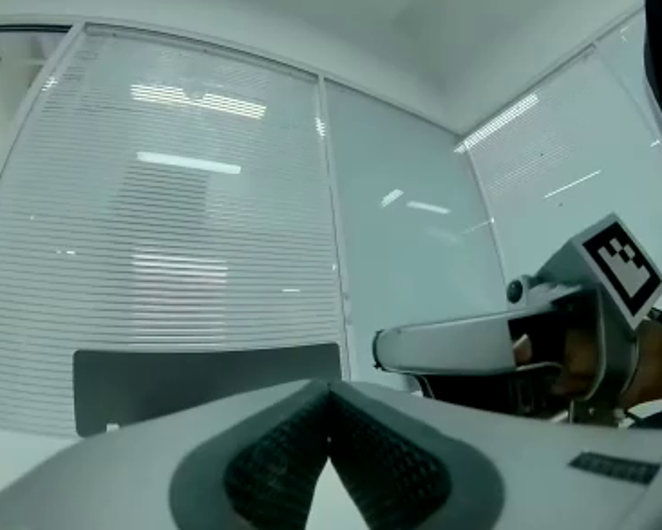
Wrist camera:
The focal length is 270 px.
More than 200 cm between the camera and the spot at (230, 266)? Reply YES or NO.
NO
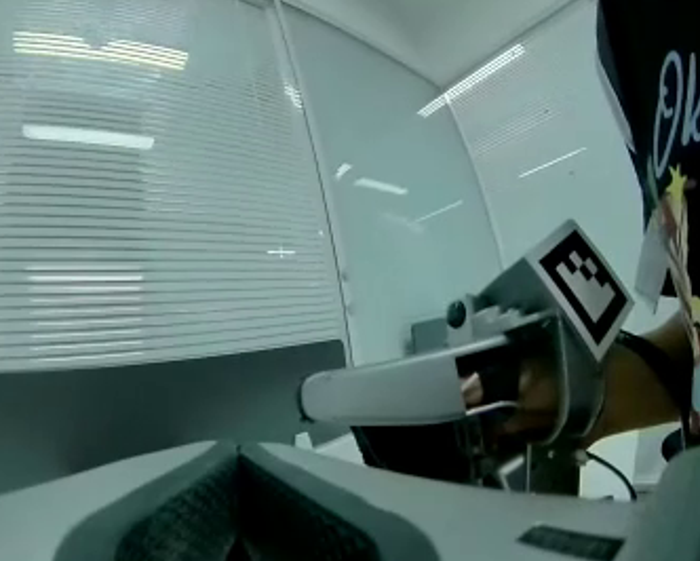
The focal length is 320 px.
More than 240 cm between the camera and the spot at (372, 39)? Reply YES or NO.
NO
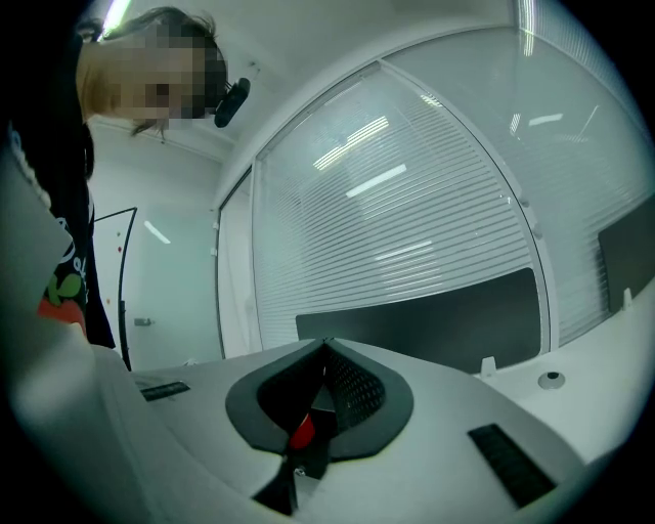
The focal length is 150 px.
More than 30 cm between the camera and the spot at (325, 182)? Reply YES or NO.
YES
